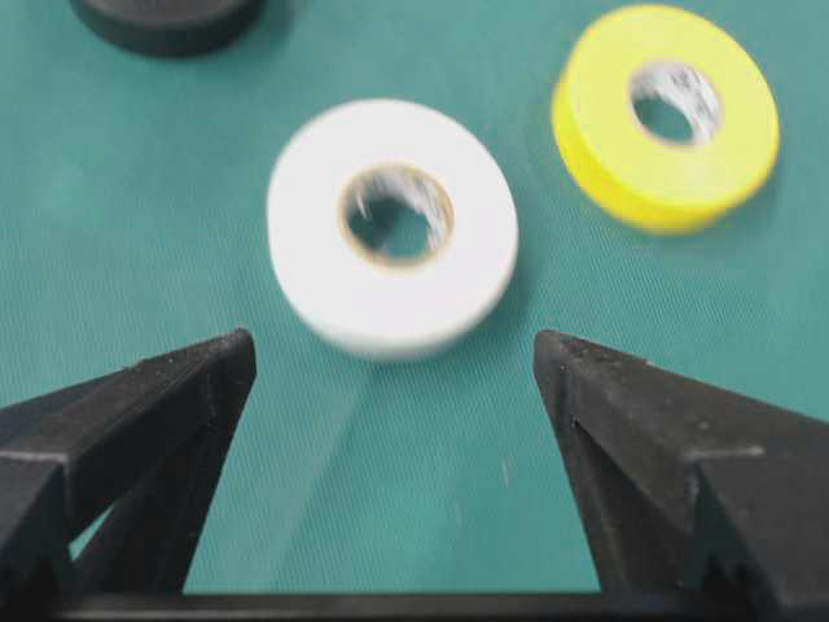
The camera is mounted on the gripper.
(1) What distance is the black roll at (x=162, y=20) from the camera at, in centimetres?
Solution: Around 26.8 centimetres.
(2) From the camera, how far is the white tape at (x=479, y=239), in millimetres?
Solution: Around 260 millimetres.
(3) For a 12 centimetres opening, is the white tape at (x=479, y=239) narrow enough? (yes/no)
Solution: Yes.
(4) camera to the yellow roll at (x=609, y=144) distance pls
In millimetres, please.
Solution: Around 280 millimetres.
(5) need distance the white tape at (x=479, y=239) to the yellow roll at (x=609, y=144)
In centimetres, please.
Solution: Around 5.9 centimetres.
